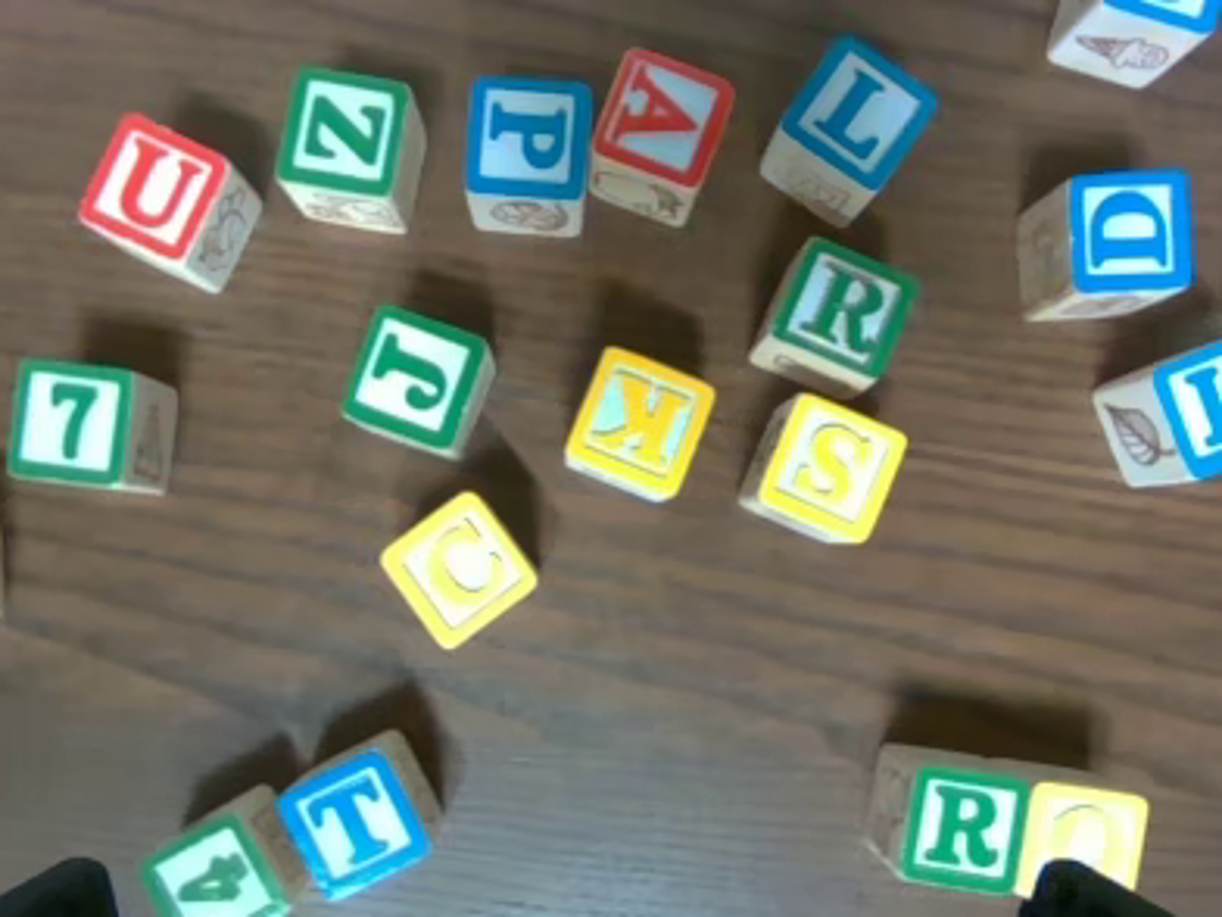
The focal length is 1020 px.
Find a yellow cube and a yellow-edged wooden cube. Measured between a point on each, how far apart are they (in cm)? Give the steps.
Yellow cube: at (462, 572), depth ≈ 25.4 cm
Yellow-edged wooden cube: at (827, 456), depth ≈ 25.3 cm
Offset in the image plane ≈ 9.6 cm
Depth offset = 25.4 − 25.3 = 0.1 cm
Total distance = √(offset in the image plane² + depth offset²) = √(9.6² + 0.1²) = 9.6 cm
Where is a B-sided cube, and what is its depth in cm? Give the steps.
Location: (169, 201)
Edge pixels: (146, 259), (200, 146)
Size in the image = √((200 − 146)² + (259 − 146)²) = 125 px
Actual size ≈ 3.1 cm
Distance from the camera = focal length × actual size / size in the image = 1020 × 3.1 / 125 = 25.3 cm
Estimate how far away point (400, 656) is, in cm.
28.4
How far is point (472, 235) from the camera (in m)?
0.283
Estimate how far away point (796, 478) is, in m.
0.254
